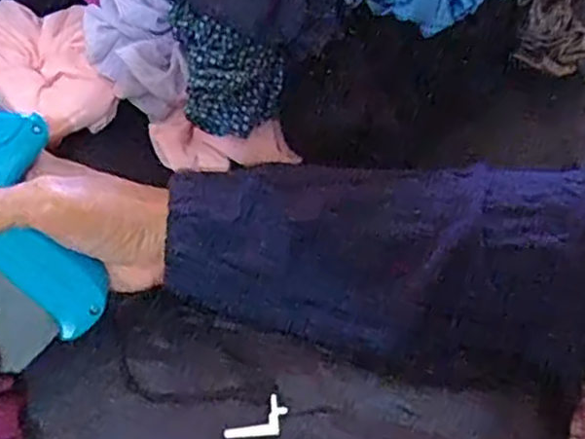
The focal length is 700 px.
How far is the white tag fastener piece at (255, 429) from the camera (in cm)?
33.5
